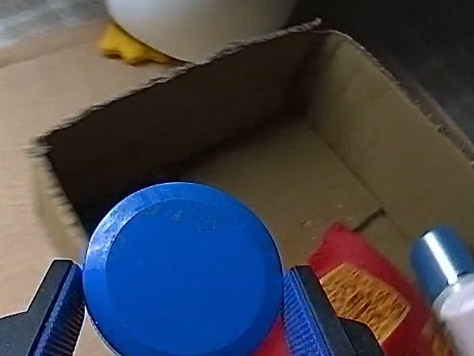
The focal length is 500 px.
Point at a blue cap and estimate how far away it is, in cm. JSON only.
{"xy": [181, 268], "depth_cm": 11.6}
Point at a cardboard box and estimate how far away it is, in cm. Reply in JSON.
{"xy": [294, 120], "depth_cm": 28.9}
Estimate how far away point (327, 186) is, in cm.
26.5
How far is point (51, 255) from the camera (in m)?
0.22
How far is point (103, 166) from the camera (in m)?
0.22
